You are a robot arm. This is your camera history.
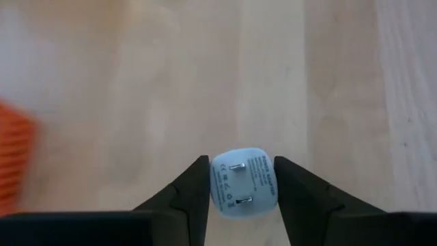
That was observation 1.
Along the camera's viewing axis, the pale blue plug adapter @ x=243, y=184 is 9.2 centimetres out.
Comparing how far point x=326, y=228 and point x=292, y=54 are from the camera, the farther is point x=292, y=54.
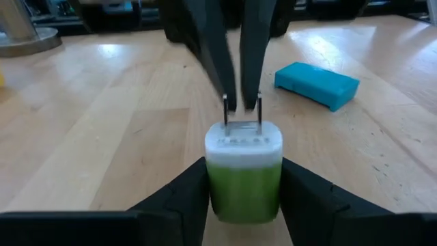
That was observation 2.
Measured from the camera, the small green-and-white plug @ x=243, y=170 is 7.9 centimetres away.
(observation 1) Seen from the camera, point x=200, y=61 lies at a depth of 16.0 centimetres.
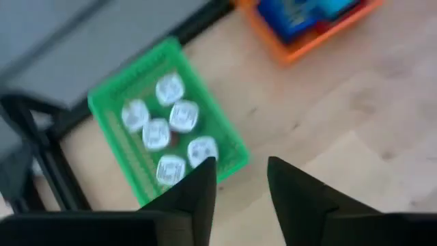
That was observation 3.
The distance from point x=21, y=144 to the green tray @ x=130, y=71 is 17.7 centimetres.
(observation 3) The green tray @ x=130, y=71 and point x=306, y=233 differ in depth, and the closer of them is point x=306, y=233.
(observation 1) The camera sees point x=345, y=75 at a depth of 14.3 centimetres.
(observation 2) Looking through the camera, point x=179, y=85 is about 22.9 centimetres away.
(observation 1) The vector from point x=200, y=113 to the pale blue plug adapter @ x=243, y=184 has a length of 7.1 centimetres.
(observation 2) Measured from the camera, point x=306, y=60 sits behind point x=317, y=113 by 8.7 centimetres.
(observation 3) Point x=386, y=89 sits 24.1 centimetres from the camera.
